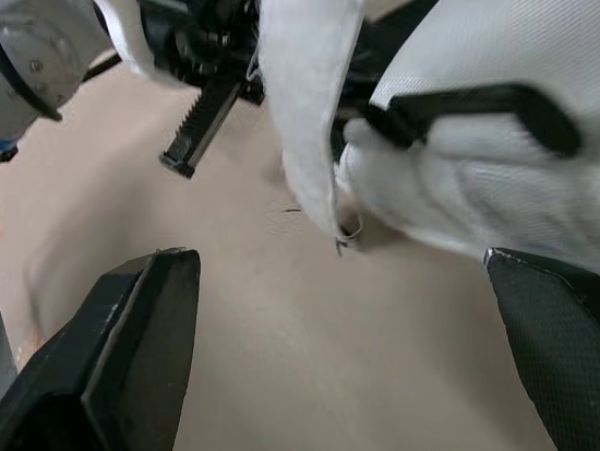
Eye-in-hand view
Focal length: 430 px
(1) Give me the depth of the point @ (308,85). A rough figure will do.
Solution: About 3 inches
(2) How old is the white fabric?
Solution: Can't tell from the photo.
(3) Estimate how far from the lens pixel (361,410) is. A rough figure will do.
Solution: About 5 inches
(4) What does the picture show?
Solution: White fabric hangs beside black mechanical parts over a plain beige surface, with dark gripper jaws at the left and right edges.
